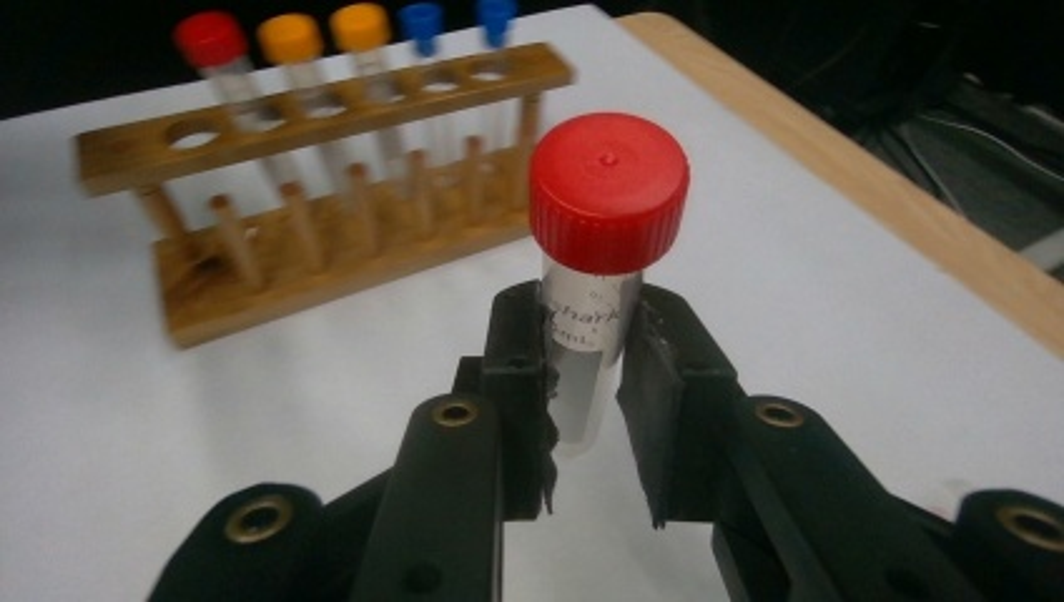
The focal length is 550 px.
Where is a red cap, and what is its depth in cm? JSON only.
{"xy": [611, 176], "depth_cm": 5.9}
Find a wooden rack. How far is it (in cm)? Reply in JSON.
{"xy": [252, 269], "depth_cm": 26.6}
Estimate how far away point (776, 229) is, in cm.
36.2
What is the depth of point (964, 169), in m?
1.52
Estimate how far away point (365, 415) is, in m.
0.26
